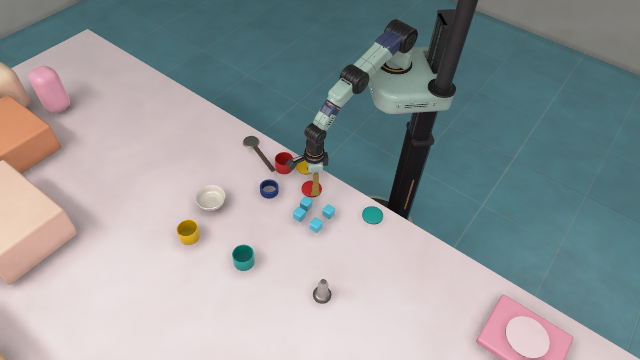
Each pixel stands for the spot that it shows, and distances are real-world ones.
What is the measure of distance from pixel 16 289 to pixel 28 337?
0.550 feet

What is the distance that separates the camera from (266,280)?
1487 millimetres

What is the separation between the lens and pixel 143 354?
1.331 m

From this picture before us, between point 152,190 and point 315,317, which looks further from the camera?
point 152,190

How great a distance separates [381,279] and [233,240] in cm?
48.7

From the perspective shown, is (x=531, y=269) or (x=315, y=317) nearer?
(x=315, y=317)

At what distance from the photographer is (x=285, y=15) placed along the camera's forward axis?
12.842 ft

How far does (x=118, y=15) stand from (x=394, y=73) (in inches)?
119.00

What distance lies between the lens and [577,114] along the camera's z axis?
3307 mm

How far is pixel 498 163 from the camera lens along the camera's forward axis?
117.71 inches

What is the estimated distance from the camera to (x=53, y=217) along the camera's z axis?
1442mm

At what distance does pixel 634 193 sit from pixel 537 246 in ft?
2.595

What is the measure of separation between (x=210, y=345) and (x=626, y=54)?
11.991 ft

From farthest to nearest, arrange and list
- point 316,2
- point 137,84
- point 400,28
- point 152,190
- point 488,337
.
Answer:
point 316,2, point 137,84, point 152,190, point 400,28, point 488,337

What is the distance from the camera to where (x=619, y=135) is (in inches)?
125.71

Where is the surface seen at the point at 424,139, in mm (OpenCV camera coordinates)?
(402, -156, 1876)

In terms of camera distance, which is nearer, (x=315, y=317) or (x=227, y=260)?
(x=315, y=317)

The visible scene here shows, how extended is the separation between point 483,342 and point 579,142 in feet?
7.403

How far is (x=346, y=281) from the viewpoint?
1496 mm

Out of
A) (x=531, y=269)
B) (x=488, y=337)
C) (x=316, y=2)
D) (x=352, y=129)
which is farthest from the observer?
(x=316, y=2)

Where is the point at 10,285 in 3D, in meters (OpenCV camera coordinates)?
(-0.915, 0.312, 1.442)

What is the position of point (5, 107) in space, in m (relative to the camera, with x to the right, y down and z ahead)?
(-1.124, -0.259, 1.743)

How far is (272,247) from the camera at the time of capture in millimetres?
1562
